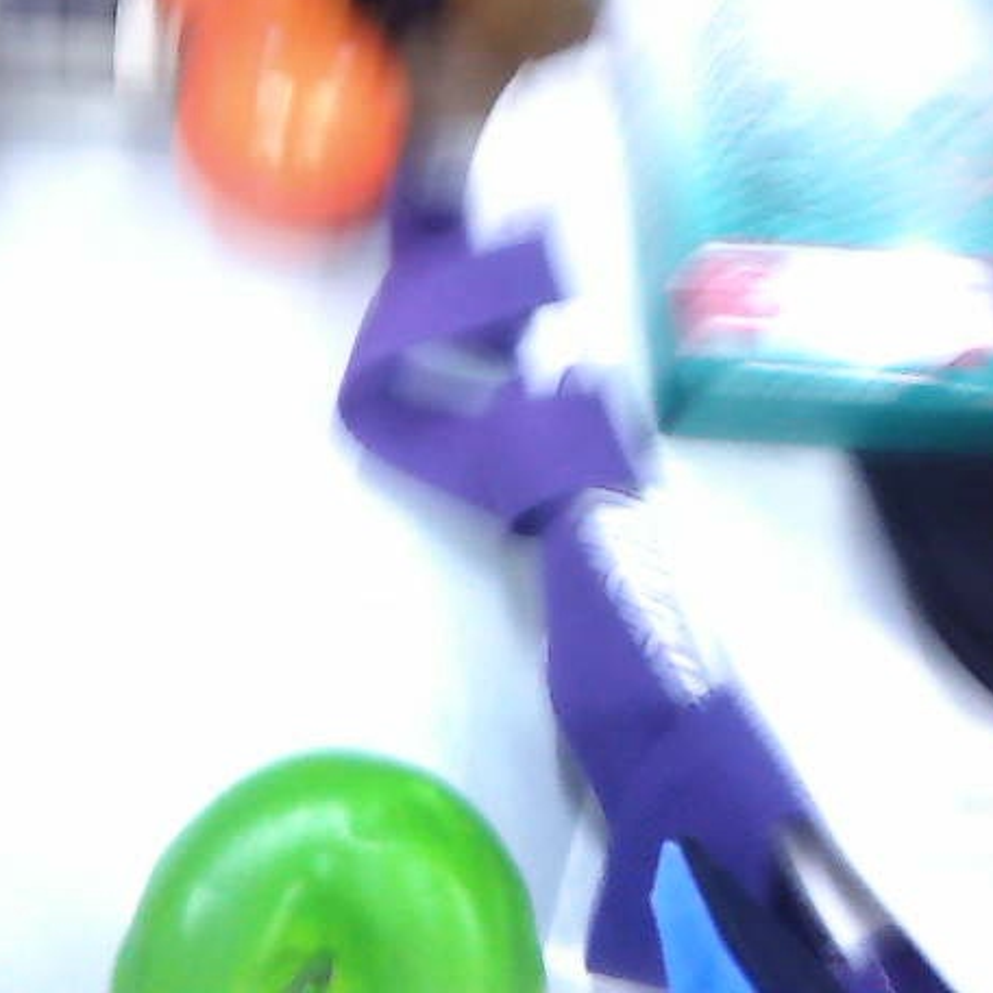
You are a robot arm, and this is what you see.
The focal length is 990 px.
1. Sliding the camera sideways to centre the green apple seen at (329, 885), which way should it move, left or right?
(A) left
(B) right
(A) left
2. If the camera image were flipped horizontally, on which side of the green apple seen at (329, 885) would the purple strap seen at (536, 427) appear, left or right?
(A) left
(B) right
(A) left
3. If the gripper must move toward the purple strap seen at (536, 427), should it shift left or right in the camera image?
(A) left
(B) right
(B) right
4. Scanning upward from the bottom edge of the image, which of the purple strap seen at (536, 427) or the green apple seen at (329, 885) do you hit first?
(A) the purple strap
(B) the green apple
(B) the green apple
